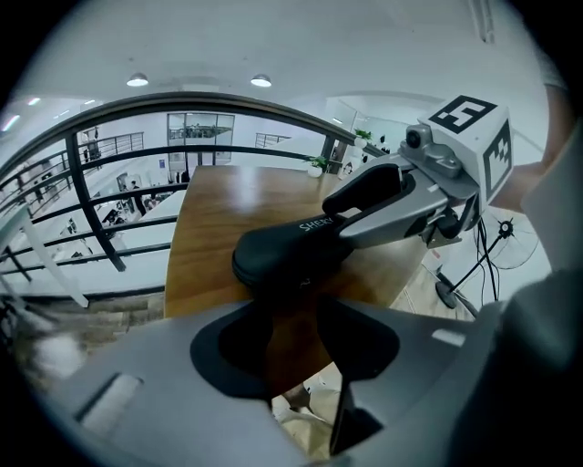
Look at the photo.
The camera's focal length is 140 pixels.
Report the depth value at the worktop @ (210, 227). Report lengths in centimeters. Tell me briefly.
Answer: The depth is 17 cm.
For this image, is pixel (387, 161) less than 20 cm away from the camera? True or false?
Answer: true
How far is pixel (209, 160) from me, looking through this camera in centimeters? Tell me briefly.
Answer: About 577 cm.
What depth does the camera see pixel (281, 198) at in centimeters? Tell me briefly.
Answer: Pixel (281, 198) sits about 30 cm away.
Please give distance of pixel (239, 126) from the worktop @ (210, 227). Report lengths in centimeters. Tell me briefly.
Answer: Somewhere around 716 cm.
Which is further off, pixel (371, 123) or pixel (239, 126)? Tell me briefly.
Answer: I'd go with pixel (239, 126).
